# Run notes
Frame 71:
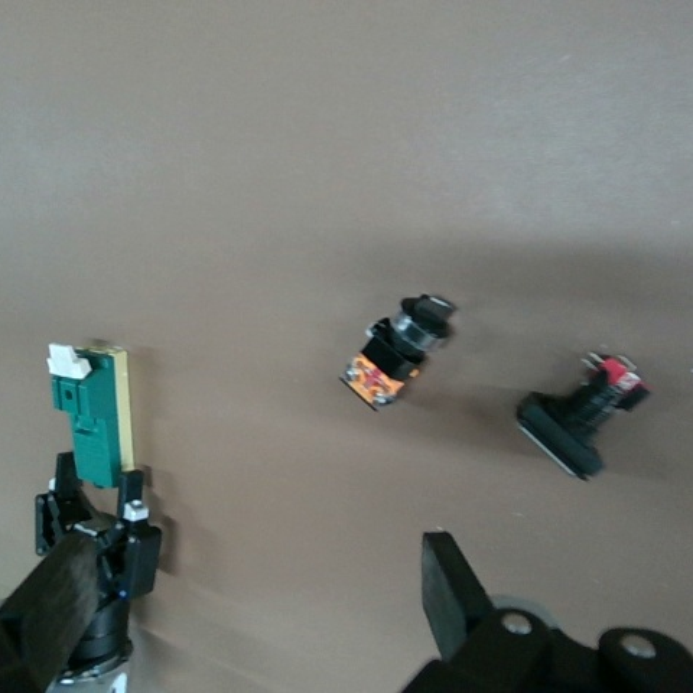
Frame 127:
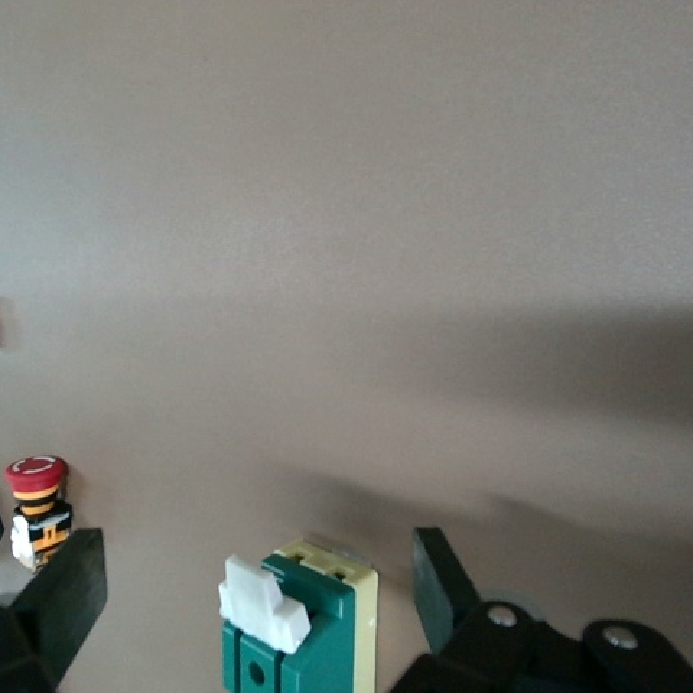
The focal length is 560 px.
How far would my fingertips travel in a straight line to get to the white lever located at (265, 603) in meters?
0.044 m

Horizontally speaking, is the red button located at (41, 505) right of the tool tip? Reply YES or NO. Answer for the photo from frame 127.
NO

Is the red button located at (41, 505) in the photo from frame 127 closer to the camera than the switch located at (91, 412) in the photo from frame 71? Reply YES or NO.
YES

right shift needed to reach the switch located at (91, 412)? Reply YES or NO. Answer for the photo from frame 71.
NO

